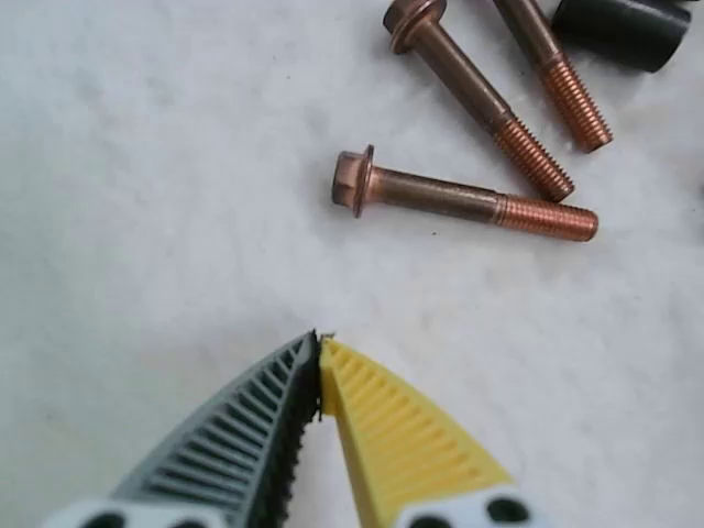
Q1. Which is at a greater distance from the camera, the point at (617, 298) or the point at (183, 487)?
A1. the point at (617, 298)

Q2. distance the point at (183, 487) and the point at (248, 288)
A2. 7.3 cm

Q3. Depth estimate for the point at (317, 83), please.
A3. 15.7 cm

